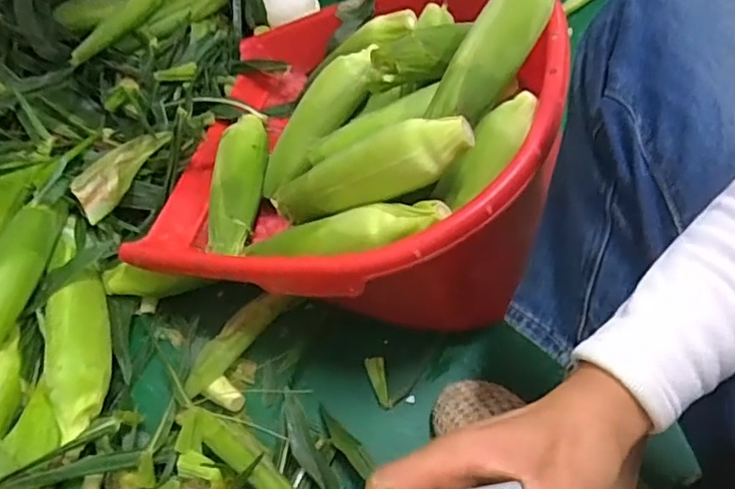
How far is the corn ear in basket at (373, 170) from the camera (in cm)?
51.3
